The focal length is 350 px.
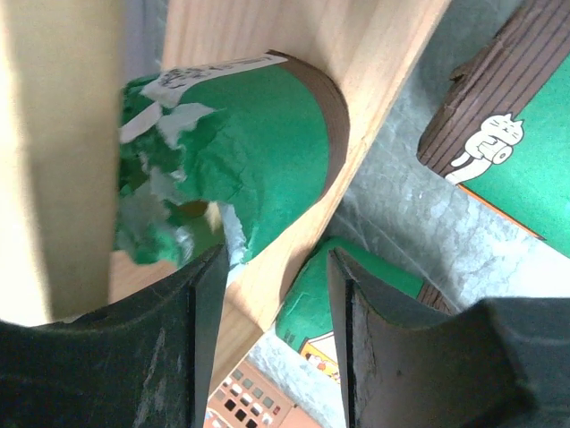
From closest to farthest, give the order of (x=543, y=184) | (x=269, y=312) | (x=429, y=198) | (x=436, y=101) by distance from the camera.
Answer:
(x=543, y=184)
(x=436, y=101)
(x=429, y=198)
(x=269, y=312)

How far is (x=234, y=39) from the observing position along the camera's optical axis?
26.6 cm

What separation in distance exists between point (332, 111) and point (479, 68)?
85mm

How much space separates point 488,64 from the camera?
15.8 cm

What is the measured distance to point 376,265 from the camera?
31.4 cm

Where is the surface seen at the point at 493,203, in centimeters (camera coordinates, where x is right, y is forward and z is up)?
(11.8, 19.6, 0.6)

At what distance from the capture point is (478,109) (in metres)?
0.168

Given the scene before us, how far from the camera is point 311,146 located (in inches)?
7.83

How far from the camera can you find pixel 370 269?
310 millimetres

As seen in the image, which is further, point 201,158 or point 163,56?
point 163,56

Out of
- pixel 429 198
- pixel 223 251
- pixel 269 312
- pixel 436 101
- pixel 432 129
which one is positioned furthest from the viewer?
pixel 269 312

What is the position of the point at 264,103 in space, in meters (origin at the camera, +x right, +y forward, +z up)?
(-0.010, 0.177, 0.056)

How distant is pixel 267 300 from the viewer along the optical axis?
1.220 feet

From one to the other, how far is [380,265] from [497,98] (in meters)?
0.184

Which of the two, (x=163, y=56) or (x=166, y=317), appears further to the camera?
(x=163, y=56)

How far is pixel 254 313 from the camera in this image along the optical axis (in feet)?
1.291

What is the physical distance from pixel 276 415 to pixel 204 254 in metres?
0.479

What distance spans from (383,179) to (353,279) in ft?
0.760

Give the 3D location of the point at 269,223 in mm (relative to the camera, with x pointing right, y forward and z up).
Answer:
(-8, 182, -5)

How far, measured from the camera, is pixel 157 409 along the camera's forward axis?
78mm

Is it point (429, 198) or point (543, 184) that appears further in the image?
point (429, 198)

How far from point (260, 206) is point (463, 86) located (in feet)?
0.377
